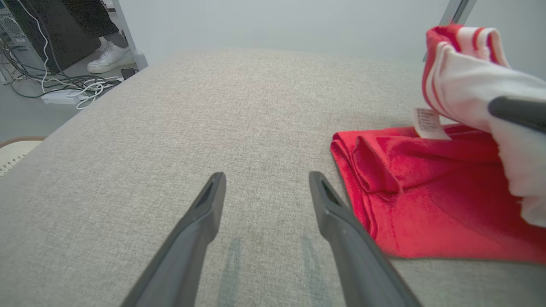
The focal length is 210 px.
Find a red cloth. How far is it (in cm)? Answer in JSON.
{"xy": [437, 207], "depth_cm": 14.3}
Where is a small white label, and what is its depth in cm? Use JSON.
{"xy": [423, 122], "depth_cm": 15.7}
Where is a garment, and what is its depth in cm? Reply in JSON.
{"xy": [88, 11], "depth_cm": 103.7}
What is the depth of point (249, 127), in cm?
21.2
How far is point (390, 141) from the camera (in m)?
0.146
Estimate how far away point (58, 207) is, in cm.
16.2
